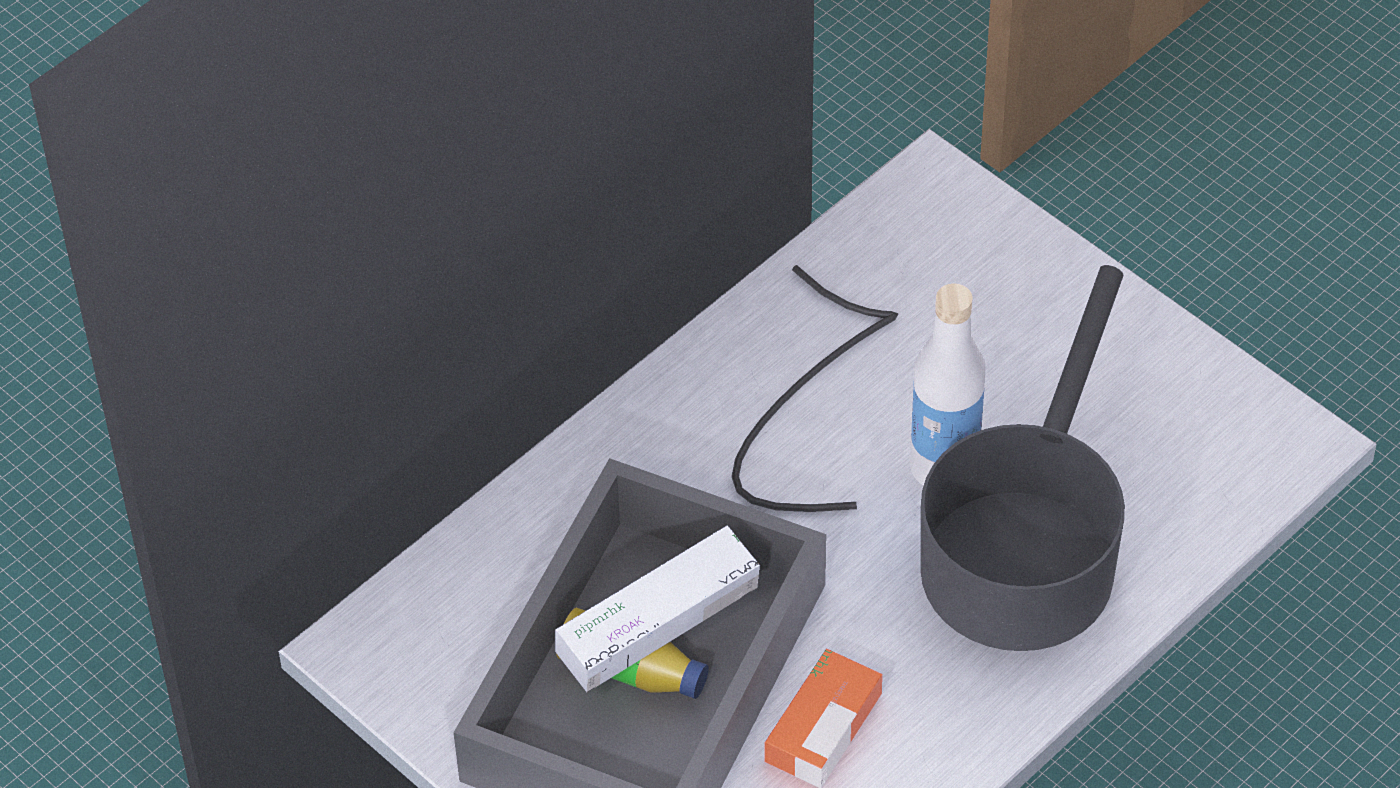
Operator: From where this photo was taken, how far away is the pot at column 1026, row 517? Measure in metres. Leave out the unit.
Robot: 3.32
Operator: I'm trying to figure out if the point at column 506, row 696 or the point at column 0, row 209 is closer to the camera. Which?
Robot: point at column 506, row 696
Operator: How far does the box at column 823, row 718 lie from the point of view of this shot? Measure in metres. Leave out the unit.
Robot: 3.16
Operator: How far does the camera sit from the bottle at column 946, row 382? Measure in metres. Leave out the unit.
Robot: 3.22
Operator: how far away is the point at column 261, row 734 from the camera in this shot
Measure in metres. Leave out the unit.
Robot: 3.65
